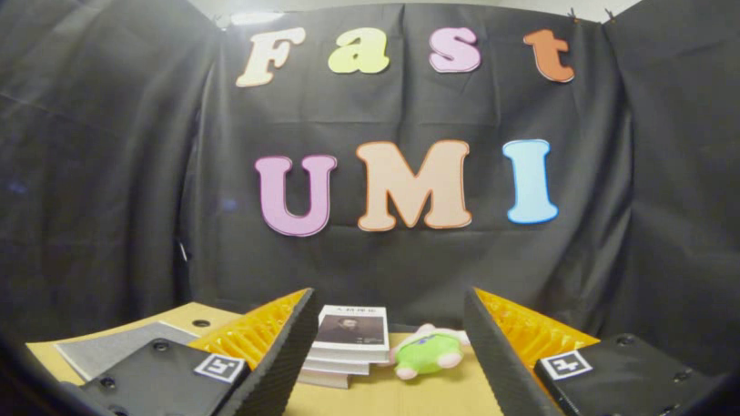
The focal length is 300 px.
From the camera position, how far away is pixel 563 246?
2.673 feet

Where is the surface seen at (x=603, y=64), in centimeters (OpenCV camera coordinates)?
(93.7, -64.2, 78.7)

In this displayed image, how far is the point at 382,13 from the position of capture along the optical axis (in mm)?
1009

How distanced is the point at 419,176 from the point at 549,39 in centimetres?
86.0

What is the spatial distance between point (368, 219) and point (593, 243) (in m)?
0.78

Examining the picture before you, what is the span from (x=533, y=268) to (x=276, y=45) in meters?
1.42

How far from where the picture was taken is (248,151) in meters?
1.06

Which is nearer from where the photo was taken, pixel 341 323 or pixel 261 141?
pixel 341 323

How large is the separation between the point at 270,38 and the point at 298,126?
563 mm

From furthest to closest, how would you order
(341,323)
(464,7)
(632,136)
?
(464,7) > (632,136) > (341,323)

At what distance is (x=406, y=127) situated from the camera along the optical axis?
96.2 cm

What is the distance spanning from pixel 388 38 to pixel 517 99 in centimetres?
56.8

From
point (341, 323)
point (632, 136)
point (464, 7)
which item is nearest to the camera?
point (341, 323)

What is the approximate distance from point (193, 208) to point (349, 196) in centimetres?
63.7

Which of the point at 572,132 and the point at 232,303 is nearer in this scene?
the point at 572,132

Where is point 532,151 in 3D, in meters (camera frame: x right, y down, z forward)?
(0.539, -0.207, 0.875)

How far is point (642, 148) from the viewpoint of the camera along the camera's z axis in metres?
0.72

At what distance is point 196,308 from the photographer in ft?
2.76

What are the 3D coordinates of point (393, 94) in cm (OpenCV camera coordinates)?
(7.8, -45.5, 97.2)

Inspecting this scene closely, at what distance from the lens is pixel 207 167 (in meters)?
1.05

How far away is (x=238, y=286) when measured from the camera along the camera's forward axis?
1.02 m

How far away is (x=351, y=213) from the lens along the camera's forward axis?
983 millimetres
